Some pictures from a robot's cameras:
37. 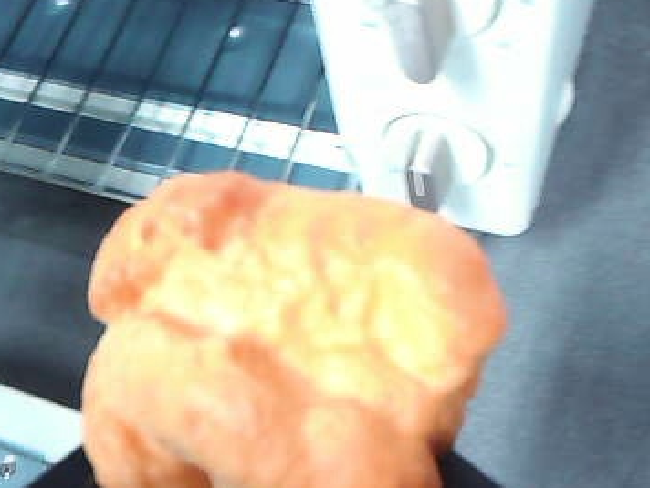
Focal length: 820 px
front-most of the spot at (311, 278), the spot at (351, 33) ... spot at (311, 278)
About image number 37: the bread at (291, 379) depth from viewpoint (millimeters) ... 87
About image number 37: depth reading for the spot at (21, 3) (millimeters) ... 434
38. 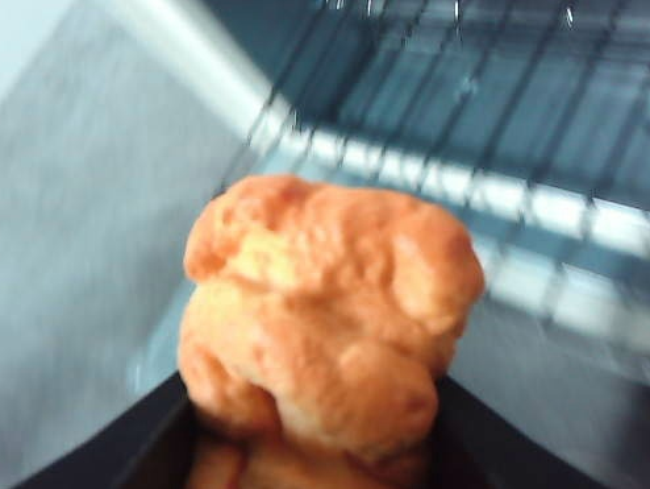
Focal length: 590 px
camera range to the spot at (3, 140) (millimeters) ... 681
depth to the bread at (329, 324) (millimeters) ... 88
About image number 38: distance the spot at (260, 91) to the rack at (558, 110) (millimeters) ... 162
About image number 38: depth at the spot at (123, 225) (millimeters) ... 492
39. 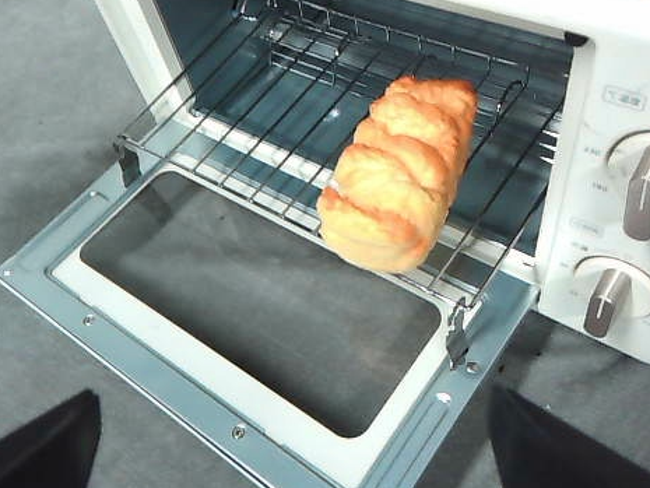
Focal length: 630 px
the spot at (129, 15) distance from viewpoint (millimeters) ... 397
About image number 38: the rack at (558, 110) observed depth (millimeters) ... 317
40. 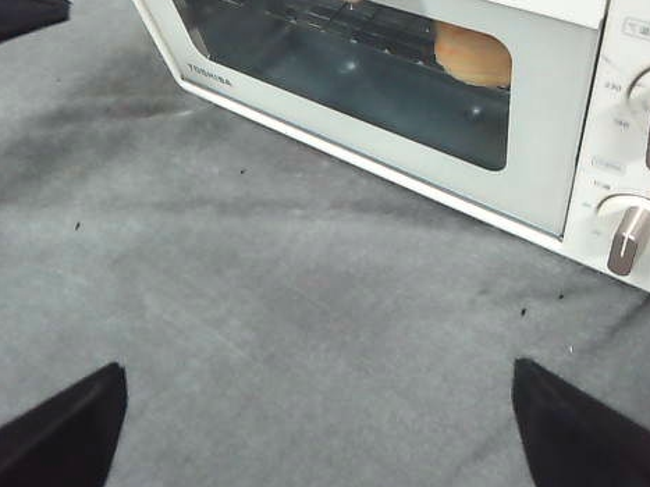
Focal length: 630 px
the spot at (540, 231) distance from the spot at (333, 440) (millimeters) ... 159
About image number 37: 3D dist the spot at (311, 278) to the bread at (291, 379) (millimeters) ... 12
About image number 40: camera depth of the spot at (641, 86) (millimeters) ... 226
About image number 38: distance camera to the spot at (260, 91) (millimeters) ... 338
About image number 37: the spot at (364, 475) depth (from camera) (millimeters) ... 83
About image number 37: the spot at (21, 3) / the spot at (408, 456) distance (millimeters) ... 415
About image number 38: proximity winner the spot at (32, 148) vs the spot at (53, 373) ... spot at (53, 373)
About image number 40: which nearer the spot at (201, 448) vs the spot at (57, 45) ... spot at (201, 448)
